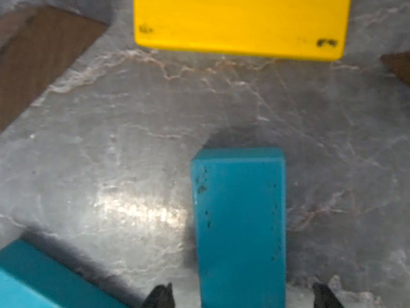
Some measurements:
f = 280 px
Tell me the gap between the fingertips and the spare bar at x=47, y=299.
2.7 in.
